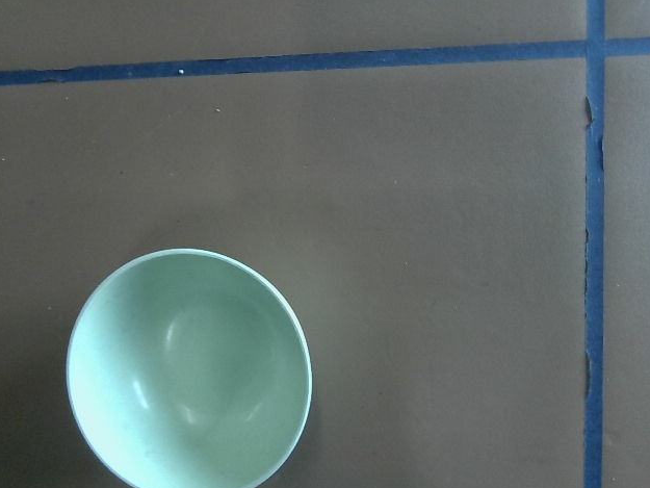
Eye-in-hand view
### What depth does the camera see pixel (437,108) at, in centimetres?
About 29.2 cm.

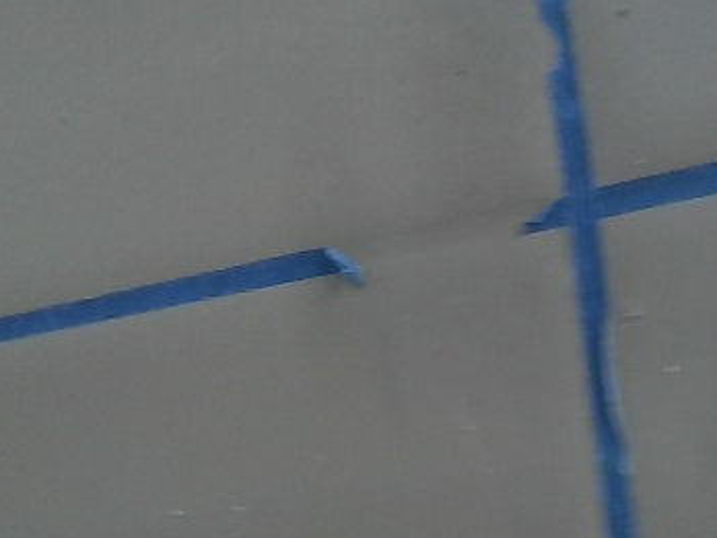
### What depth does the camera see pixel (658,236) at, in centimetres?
About 28.8 cm.

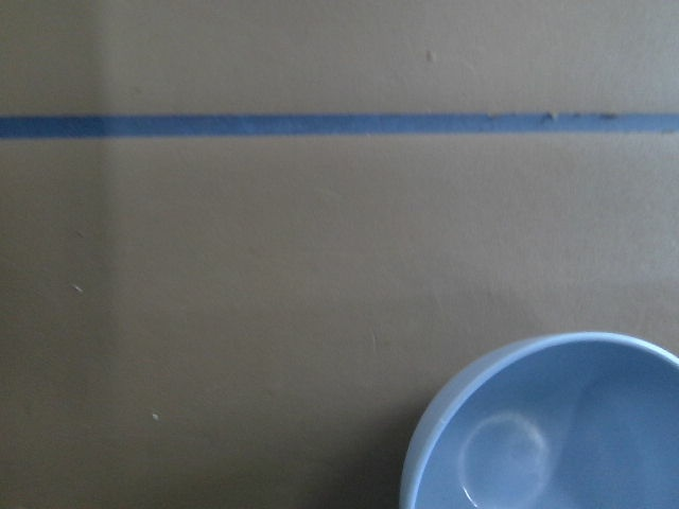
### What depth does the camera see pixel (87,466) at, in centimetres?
About 20.3 cm.

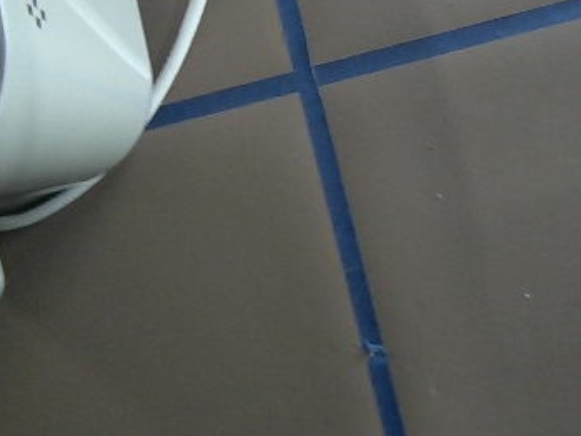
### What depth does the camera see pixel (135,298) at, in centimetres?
About 36.9 cm.

